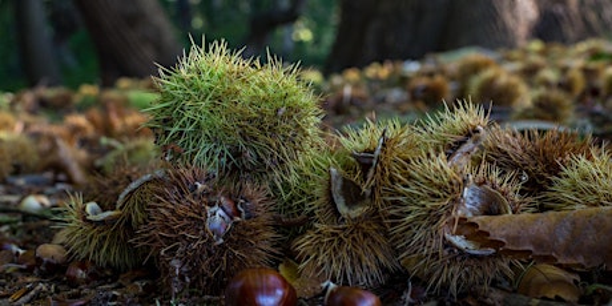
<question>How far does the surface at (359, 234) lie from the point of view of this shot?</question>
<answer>Around 37.1 cm.</answer>
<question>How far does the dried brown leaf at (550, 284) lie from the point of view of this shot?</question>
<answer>Around 35.7 cm.</answer>
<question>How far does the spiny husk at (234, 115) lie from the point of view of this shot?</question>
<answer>Around 38.9 cm.</answer>
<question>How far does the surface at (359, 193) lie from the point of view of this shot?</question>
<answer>Around 37.9 cm.</answer>
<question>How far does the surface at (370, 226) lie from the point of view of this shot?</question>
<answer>Around 37.1 cm.</answer>
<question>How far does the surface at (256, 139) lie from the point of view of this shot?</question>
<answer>Around 39.2 cm.</answer>
